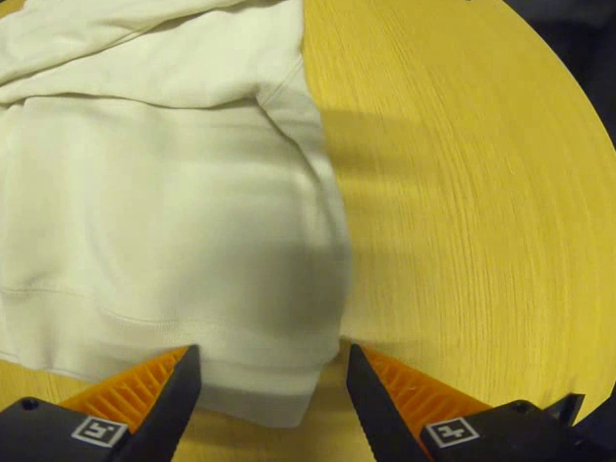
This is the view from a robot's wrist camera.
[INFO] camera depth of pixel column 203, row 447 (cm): 13.1
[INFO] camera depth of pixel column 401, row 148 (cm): 19.3
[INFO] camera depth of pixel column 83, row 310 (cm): 13.1
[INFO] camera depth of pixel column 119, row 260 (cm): 14.1
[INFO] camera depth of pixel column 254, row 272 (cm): 15.4
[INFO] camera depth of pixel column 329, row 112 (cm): 19.3
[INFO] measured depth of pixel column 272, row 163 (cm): 17.2
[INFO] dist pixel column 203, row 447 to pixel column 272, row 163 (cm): 18.9
